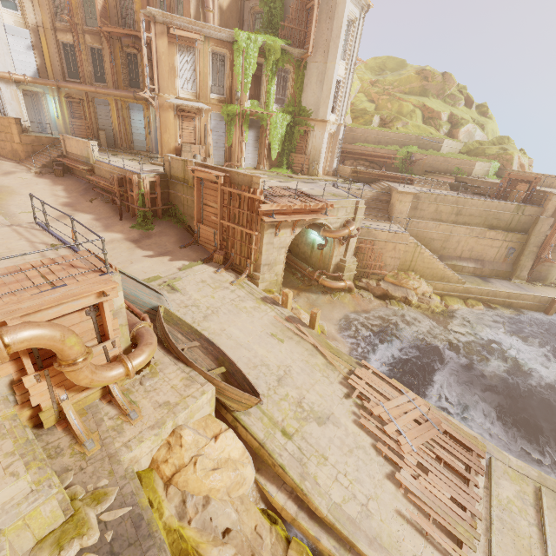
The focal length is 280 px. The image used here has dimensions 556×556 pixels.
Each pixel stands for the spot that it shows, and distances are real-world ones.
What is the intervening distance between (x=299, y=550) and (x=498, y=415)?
38.9 ft

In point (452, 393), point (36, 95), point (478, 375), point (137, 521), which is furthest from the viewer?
point (36, 95)

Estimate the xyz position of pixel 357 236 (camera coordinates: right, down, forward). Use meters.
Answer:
(5.45, -2.83, 19.05)

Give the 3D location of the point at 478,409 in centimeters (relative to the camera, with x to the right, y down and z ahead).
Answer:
(971, 638, 1348)

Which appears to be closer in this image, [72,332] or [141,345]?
[72,332]

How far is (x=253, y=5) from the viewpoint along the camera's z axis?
73.2ft

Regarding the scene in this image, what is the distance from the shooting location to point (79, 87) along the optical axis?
23.7m

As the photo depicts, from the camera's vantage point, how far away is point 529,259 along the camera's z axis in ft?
72.8

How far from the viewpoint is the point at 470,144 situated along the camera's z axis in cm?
3012

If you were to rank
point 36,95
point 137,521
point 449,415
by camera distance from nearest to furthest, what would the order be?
point 137,521, point 449,415, point 36,95

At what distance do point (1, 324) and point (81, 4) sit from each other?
3047 cm

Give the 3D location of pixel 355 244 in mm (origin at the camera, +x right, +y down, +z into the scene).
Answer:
(5406, -2325, 19328)

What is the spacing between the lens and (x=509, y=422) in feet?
43.1

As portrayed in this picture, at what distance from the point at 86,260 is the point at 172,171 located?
1227 centimetres

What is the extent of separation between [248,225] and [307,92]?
1563 centimetres

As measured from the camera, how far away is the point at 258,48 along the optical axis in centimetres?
2048

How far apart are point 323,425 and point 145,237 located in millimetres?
14400

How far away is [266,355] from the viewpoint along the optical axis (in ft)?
38.3

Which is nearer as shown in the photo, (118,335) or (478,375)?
(118,335)

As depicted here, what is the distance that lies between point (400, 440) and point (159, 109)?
24226 millimetres

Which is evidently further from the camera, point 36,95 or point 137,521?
point 36,95

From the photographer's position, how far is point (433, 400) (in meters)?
13.6

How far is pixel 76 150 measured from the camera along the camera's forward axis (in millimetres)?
21172
